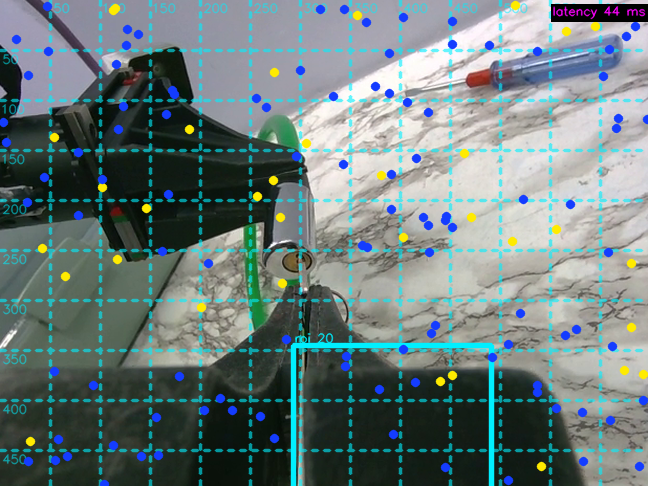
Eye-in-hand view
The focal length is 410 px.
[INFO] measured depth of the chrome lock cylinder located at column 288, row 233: 6.4 in
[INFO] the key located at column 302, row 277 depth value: 5.9 in
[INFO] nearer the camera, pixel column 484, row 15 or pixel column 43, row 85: pixel column 484, row 15
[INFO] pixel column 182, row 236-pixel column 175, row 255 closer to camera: pixel column 182, row 236
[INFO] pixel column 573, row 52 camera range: 12.4 in
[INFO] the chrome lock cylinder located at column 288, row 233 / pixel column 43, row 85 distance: 28.5 in
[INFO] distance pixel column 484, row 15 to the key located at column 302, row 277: 18.7 in
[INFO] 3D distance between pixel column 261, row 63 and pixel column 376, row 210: 15.0 in
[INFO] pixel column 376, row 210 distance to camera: 14.6 in
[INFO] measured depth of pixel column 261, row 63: 24.7 in
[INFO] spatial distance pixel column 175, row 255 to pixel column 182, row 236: 15.5 in
